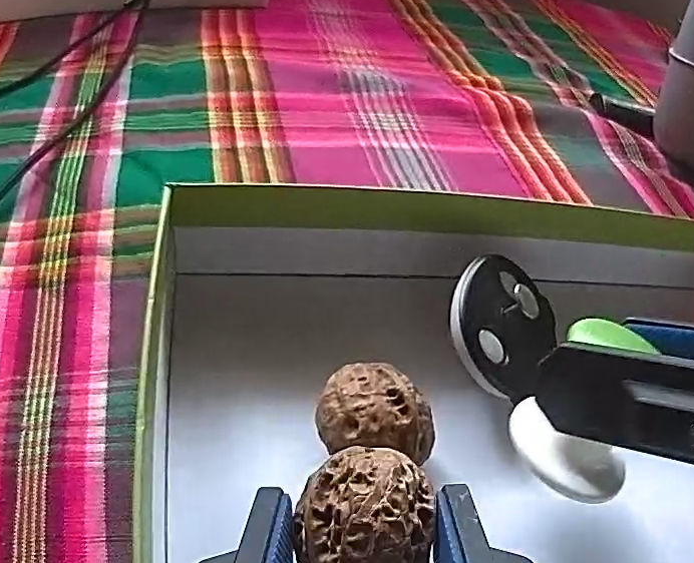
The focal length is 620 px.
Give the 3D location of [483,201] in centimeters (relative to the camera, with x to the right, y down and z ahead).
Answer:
(4.1, -2.4, 18.2)

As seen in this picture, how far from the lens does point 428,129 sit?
0.273 meters

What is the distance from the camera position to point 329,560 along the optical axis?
0.334 feet

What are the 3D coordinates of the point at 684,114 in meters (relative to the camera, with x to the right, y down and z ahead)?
(0.173, -0.091, 0.279)

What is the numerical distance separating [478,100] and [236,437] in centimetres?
21.7

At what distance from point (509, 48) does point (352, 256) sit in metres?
0.257

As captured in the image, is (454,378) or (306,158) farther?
(306,158)

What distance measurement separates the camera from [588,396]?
11.2cm

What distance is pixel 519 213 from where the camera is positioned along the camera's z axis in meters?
0.187

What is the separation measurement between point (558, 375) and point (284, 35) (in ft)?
0.879

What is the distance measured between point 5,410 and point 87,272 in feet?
0.174

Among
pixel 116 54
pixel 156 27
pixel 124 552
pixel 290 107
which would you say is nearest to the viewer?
pixel 124 552

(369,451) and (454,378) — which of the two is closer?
(369,451)

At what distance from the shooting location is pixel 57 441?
0.467ft

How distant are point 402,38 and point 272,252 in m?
0.221

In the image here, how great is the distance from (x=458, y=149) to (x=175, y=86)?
0.131 metres

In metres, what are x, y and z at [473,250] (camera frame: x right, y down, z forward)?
(0.040, -0.010, 0.194)

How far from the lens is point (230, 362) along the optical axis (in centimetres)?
16.6

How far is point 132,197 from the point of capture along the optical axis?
20.9cm

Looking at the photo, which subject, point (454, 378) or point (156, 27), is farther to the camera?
point (156, 27)

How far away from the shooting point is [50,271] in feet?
0.593

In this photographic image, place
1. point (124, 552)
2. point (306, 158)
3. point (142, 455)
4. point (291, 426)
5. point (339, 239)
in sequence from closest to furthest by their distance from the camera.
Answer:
point (142, 455) < point (124, 552) < point (291, 426) < point (339, 239) < point (306, 158)

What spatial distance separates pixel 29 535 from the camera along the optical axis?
0.124 meters
